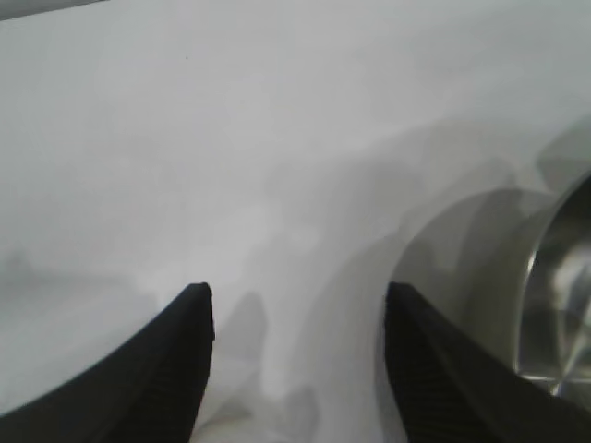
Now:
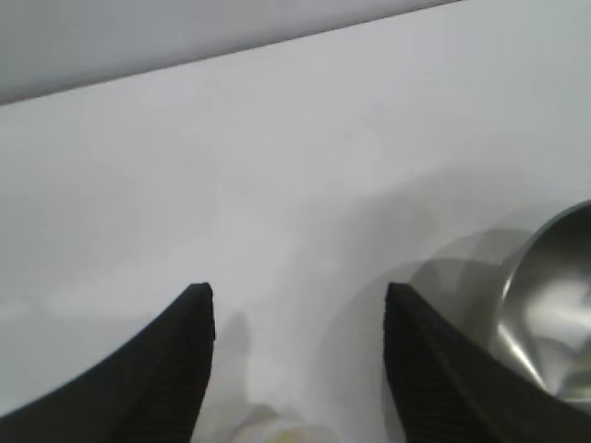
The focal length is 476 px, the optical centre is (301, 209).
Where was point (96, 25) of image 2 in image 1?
out of view
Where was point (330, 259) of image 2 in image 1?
[311, 231]
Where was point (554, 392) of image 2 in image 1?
[560, 376]
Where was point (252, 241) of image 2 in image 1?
[220, 210]
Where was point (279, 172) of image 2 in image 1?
[251, 129]
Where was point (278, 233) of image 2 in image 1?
[251, 201]
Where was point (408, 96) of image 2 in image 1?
[400, 44]
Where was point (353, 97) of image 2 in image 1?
[337, 43]
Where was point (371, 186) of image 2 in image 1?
[358, 147]
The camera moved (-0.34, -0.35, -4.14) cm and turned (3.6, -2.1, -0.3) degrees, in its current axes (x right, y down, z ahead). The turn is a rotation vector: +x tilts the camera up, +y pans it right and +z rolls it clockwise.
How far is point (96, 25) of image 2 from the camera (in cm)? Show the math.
In image 1: out of view, so can't triangulate
Depth by eye ≈ 25.7 cm
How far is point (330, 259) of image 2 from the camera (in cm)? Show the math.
In image 1: (311, 231)
Lens distortion: small
Corrected for the turn = (311, 231) rotated by (-3.6, 2.1, 0.3) degrees = (328, 261)
Shift in x = 328 − 330 = -2 px, too small to triangulate
Depth by eye ≈ 29.9 cm
